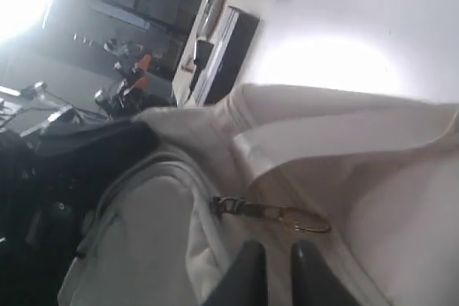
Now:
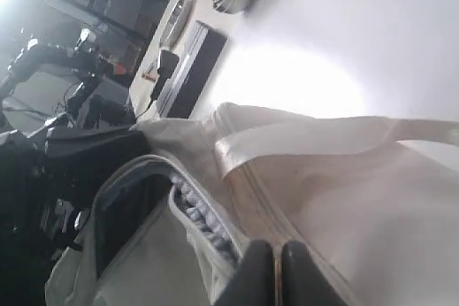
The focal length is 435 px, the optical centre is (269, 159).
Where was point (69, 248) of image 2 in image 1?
[76, 258]
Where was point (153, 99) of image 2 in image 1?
[191, 90]
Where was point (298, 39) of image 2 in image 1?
[331, 8]
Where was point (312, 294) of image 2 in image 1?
on the gripper
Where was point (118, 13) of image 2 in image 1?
[159, 10]
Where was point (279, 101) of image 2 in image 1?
[314, 79]
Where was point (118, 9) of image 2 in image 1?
[157, 6]
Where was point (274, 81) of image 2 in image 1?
[307, 58]
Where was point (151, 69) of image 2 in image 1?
[189, 60]
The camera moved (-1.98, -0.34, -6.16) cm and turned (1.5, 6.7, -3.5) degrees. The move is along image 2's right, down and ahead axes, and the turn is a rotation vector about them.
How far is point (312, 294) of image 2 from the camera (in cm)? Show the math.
Same point in image 1: it moves with the camera, so can't triangulate
Estimated depth ≈ 8.8 cm
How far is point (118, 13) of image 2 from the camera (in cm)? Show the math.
Same point in image 1: (159, 10)
Lens distortion: small
Corrected for the turn = (159, 10) rotated by (-1.5, -6.7, 3.5) degrees = (114, 9)
Parallax in x = 114 - 118 = -4 px, too small to triangulate
Estimated depth ≈ 309.8 cm
